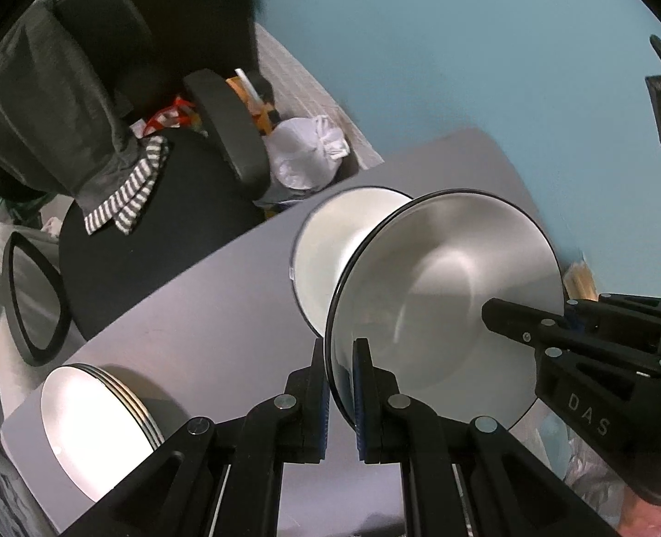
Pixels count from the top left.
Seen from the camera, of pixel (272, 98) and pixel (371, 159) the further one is pixel (272, 98).
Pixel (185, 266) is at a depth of 17.8 inches.
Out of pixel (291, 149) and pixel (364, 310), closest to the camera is pixel (364, 310).
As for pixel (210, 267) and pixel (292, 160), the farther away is pixel (292, 160).
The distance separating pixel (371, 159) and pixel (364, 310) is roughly 22.1 inches.
